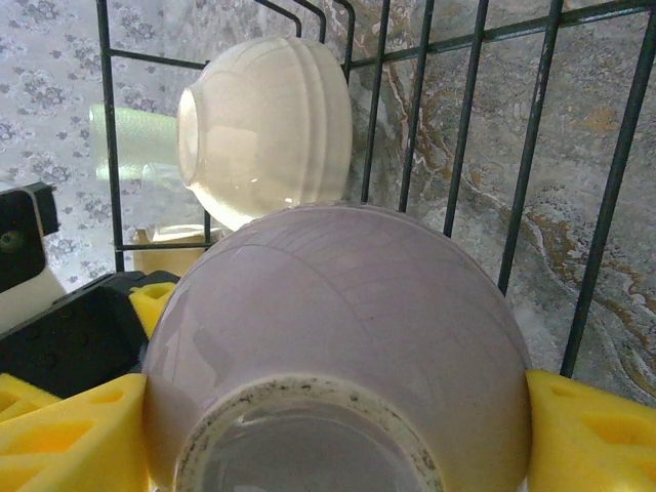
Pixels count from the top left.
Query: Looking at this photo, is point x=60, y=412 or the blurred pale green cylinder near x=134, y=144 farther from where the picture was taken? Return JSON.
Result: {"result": "blurred pale green cylinder near x=134, y=144"}
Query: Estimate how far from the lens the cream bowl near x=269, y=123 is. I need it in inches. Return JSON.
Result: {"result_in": 7.2}
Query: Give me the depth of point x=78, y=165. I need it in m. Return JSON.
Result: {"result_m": 0.630}
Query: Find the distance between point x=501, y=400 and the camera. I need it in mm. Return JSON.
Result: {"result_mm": 83}
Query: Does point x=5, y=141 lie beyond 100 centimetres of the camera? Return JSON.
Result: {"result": false}
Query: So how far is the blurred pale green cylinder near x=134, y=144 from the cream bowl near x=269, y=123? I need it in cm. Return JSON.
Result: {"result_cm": 29.5}
